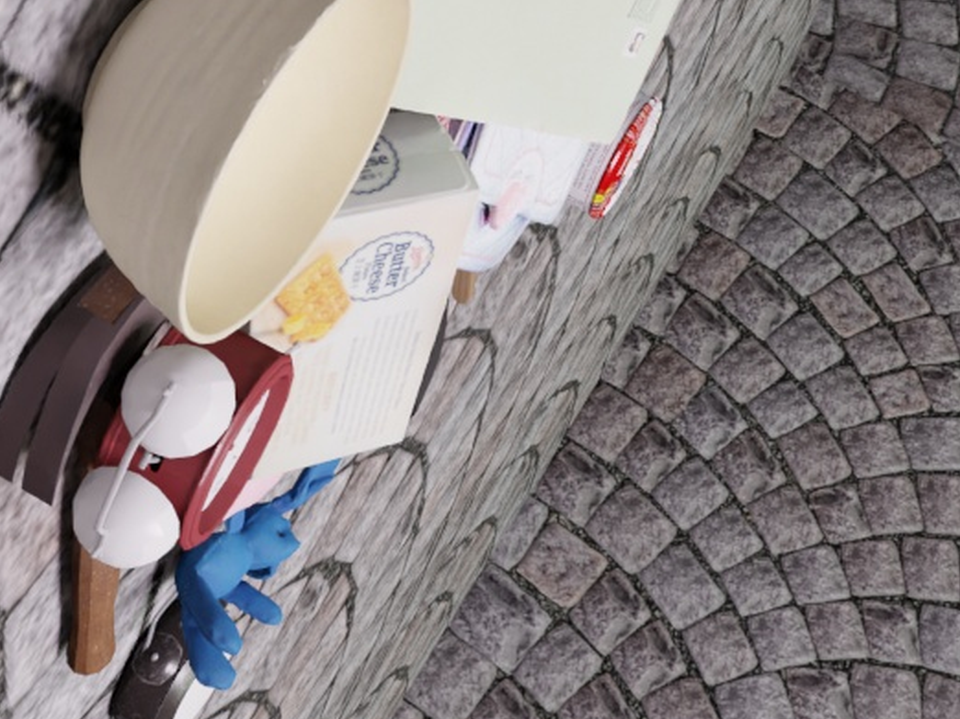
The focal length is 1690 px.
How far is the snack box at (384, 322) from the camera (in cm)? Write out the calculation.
Edge pixels: (414, 112), (302, 469)
Real size: about 18.0 cm
Size in the image = sqrt((414 - 302)^2 + (469 - 112)^2) = 374 px
Depth = focal length * real size / size in the image = 1690 * 18.0 / 374 = 81.3 cm
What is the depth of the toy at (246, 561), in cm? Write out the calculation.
Edge pixels: (304, 468), (221, 690)
Real size: about 14.5 cm
Size in the image = sqrt((304 - 221)^2 + (690 - 468)^2) = 237 px
Depth = focal length * real size / size in the image = 1690 * 14.5 / 237 = 103.4 cm
